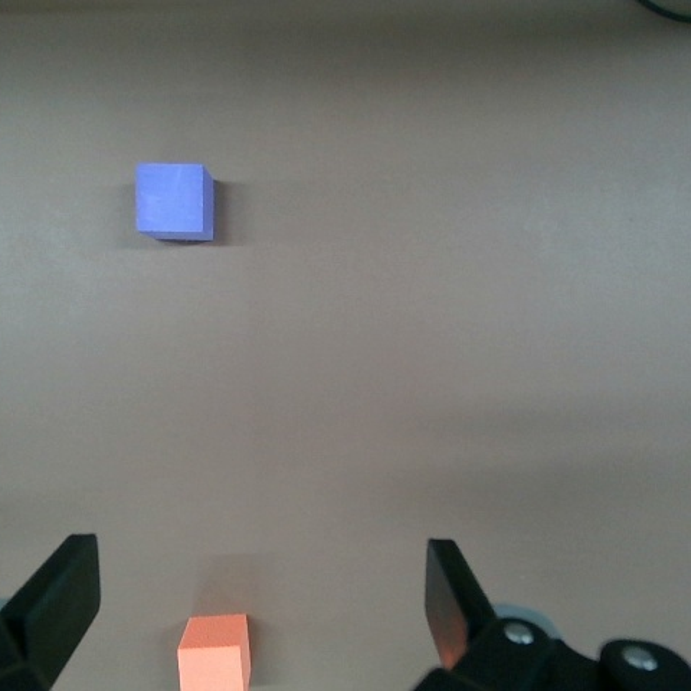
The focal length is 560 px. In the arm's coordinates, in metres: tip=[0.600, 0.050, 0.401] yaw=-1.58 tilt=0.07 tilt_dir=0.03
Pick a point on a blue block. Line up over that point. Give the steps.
Blue block: at (174, 193)
Going straight down, the gripper lands at: (291, 389)
Error right in the picture ~ -0.099 m
Error up in the picture ~ 0.182 m
Picture right, in the arm's axes = (cos(yaw), sin(yaw)) = (cos(-1.58), sin(-1.58)) = (-0.009, -1.000)
Picture up, in the arm's axes = (-sin(yaw), cos(yaw)) = (1.000, -0.009)
Move = error right * picture right + error up * picture up = -0.099 * (-0.009, -1.000) + 0.182 * (1.000, -0.009) = (0.183, 0.097) m
Target = tip + move = (0.600, 0.050) + (0.183, 0.097) = (0.783, 0.147) m
Length of the move = sqrt(0.183**2 + 0.097**2) = 0.207 m
Already lined up (within 0.02 m)? 0.207 >= 0.02, so no
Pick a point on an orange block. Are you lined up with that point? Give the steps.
Orange block: at (212, 654)
Going straight down, the gripper lands at: (291, 389)
Error right in the picture ~ -0.076 m
Error up in the picture ~ -0.245 m
Picture right, in the arm's axes = (cos(yaw), sin(yaw)) = (cos(-1.58), sin(-1.58)) = (-0.009, -1.000)
Picture up, in the arm's axes = (-sin(yaw), cos(yaw)) = (1.000, -0.009)
Move = error right * picture right + error up * picture up = -0.076 * (-0.009, -1.000) + (-0.245) * (1.000, -0.009) = (-0.244, 0.078) m
Target = tip + move = (0.600, 0.050) + (-0.244, 0.078) = (0.356, 0.128) m
Length of the move = sqrt((-0.244)**2 + 0.078**2) = 0.256 m
Lined up (within 0.02 m)? 0.256 >= 0.02, so no
